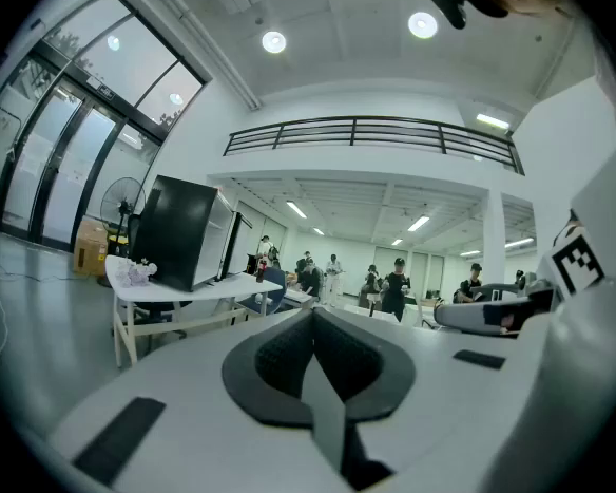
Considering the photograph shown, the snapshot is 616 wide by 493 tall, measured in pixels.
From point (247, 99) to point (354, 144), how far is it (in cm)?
337.6

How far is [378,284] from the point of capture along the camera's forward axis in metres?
3.86

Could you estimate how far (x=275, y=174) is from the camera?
8.753 ft

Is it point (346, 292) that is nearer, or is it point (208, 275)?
point (208, 275)

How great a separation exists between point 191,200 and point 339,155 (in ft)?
7.18

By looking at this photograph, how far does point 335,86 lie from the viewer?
2.46 meters

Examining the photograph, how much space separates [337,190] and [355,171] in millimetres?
1262

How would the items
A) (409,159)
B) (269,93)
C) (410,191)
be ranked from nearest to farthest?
(409,159)
(410,191)
(269,93)

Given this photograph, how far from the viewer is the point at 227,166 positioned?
2.96m

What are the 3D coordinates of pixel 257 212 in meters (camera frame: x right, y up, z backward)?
(-1.729, 1.146, -5.245)

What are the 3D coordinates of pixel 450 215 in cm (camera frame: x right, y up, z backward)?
(332.1, 64.7, -287.5)

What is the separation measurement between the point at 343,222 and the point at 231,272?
468.1 cm

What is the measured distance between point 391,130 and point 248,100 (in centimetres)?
375.8

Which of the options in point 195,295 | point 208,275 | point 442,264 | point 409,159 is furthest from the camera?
point 442,264

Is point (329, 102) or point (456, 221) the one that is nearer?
point (329, 102)

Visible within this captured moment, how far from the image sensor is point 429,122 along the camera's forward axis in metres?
1.79

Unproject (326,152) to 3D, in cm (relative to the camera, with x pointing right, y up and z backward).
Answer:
(28.7, 148.0, -223.9)

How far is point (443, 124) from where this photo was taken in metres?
1.70

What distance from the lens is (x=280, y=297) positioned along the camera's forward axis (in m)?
1.74

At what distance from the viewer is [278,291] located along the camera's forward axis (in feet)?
5.74

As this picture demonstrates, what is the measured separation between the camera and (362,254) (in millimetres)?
5864

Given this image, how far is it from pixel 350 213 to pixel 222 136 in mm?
3960

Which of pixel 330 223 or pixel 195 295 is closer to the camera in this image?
pixel 195 295
